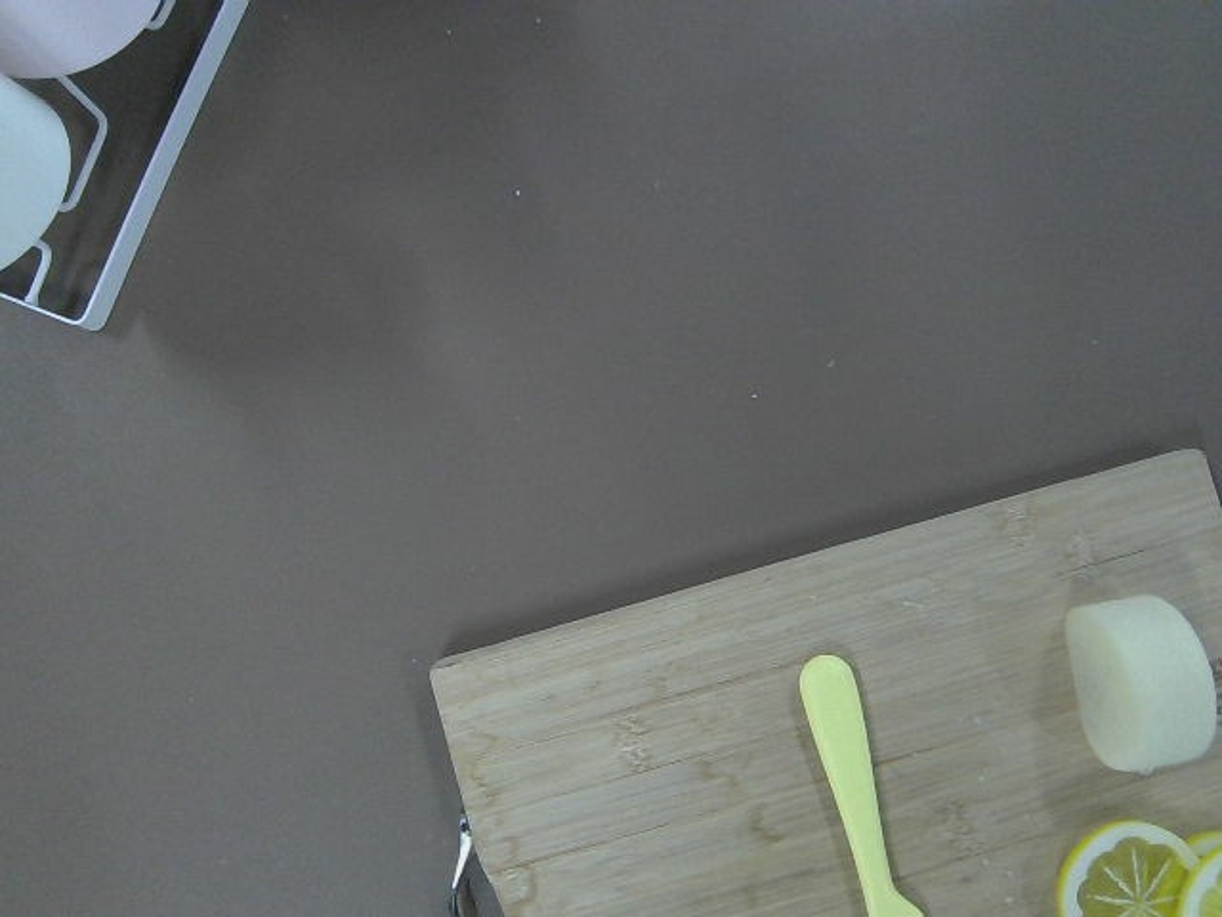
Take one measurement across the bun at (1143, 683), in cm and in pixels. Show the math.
Real size ≈ 6.3 cm
Edge pixels: (1128, 598), (1160, 769)
Size in pixels = √((1160 − 1128)² + (769 − 598)²) = 174 px
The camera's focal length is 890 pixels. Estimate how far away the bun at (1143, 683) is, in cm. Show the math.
Depth = focal length × real size / size in pixels = 890 × 6.3 / 174 = 32.2 cm
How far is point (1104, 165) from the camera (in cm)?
38.5
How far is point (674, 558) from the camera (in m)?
0.374
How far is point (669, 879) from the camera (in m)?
0.353
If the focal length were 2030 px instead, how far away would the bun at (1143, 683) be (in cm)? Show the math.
Depth = focal length × real size / size in pixels = 2030 × 6.3 / 174 = 73.5 cm
